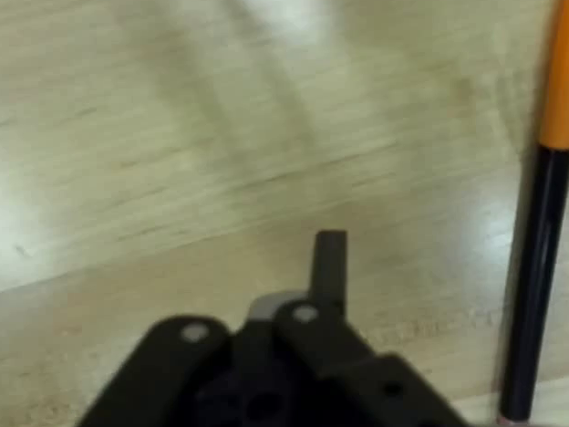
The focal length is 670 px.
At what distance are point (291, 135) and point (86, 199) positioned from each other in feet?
0.202

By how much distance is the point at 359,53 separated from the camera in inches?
6.74

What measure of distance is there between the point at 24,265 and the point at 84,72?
0.063 metres

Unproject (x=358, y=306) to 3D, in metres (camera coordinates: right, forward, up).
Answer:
(0.023, 0.203, -0.028)

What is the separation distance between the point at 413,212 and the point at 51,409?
136mm

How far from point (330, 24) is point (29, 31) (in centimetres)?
7.6

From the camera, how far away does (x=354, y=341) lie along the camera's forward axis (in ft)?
0.368

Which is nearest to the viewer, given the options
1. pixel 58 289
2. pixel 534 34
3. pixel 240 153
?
pixel 534 34

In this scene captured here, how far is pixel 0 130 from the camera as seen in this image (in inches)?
7.47

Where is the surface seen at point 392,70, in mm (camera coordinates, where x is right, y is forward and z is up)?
(28, 172, 37)

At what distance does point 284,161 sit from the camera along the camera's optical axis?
0.186 m

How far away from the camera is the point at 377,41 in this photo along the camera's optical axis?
0.556 feet

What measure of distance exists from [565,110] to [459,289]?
63mm

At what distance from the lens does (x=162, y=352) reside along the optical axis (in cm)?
11.0

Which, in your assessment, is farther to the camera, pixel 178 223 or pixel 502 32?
pixel 178 223

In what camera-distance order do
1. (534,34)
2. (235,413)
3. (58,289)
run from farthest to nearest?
(58,289) → (534,34) → (235,413)

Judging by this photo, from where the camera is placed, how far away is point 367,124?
179 mm

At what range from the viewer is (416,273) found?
0.646 ft

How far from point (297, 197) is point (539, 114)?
0.070m

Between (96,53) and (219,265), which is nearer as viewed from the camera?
(96,53)

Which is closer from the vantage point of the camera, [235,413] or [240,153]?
[235,413]

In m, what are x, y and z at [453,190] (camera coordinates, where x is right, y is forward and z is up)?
(0.048, 0.185, 0.007)

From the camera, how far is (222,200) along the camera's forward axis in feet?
0.631
